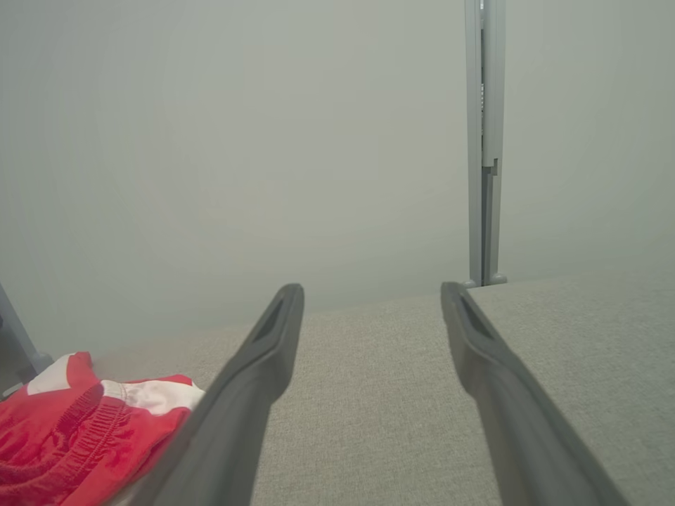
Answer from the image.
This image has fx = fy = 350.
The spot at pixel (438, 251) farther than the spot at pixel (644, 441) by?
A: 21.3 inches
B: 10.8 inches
A
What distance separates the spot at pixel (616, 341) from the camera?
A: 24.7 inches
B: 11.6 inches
B
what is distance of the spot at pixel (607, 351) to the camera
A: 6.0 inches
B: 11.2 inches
B
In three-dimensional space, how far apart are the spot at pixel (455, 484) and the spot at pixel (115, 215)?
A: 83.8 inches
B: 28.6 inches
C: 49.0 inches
B
